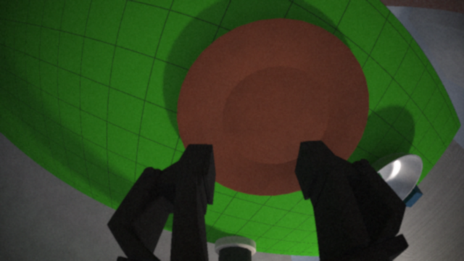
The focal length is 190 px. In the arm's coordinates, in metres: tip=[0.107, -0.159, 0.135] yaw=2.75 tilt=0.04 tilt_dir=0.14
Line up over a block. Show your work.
Block: at (412, 196)
Spot straight below the gripper: (248, 88)
Error right in the image ≈ 0.341 m
Error up in the image ≈ -0.190 m
Image right, in the arm's axes = (cos(yaw), sin(yaw)) = (cos(2.75), sin(2.75)) = (-0.924, 0.382)
Image up, in the arm's axes = (-sin(yaw), cos(yaw)) = (-0.382, -0.924)
Move = error right × image right + error up × image up = 0.341 × (-0.924, 0.382) + (-0.190) × (-0.382, -0.924) = (-0.243, 0.306) m
New position = tip + move = (0.107, -0.159) + (-0.243, 0.306) = (-0.136, 0.147) m
Distance to move = √((-0.243)² + 0.306²) = 0.391 m
Lined up before the move (within 0.02 m)? 0.391 ≥ 0.02, so no
